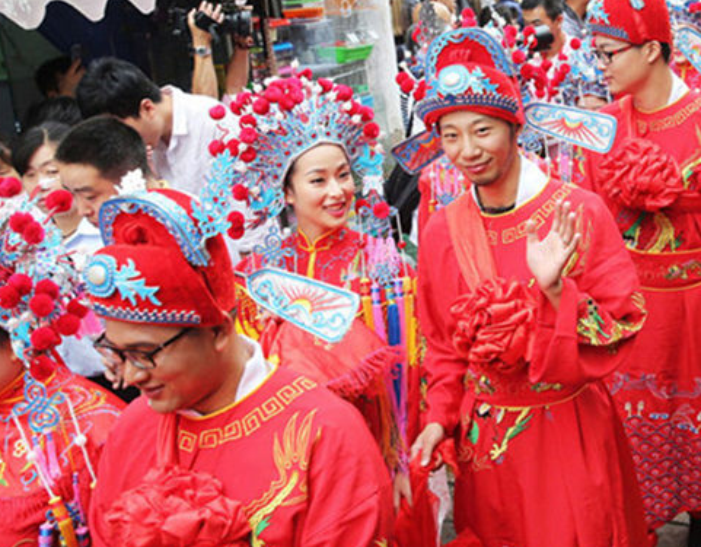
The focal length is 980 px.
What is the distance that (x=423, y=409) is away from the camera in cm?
341

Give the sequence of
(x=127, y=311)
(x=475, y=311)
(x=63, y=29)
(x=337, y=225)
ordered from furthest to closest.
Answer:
(x=63, y=29)
(x=337, y=225)
(x=475, y=311)
(x=127, y=311)

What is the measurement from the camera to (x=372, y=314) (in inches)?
132

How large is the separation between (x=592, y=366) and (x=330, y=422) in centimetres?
85

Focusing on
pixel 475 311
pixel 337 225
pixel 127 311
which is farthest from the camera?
pixel 337 225

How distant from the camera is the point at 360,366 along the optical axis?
9.82 ft

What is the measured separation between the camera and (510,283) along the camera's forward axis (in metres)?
2.61

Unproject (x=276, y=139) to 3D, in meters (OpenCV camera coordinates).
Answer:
(-0.26, -0.48, 3.53)

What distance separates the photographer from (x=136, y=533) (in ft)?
6.40

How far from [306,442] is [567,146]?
264 cm

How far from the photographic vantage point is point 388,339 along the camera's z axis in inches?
132

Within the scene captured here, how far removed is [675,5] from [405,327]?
10.3 feet

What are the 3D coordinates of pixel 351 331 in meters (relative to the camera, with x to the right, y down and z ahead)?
(0.01, 0.18, 3.09)

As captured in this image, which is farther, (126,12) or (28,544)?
(126,12)

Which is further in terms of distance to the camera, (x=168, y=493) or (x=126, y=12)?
(x=126, y=12)

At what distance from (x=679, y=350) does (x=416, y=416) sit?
105 centimetres

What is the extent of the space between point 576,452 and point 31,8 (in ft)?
14.6

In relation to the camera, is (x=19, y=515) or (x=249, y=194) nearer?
(x=19, y=515)

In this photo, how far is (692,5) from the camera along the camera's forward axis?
17.9ft

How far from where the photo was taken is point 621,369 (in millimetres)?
3648

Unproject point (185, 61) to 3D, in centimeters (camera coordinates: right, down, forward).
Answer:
(-139, -179, 847)

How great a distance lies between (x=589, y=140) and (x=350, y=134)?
1016 mm

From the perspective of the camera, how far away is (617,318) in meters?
2.62
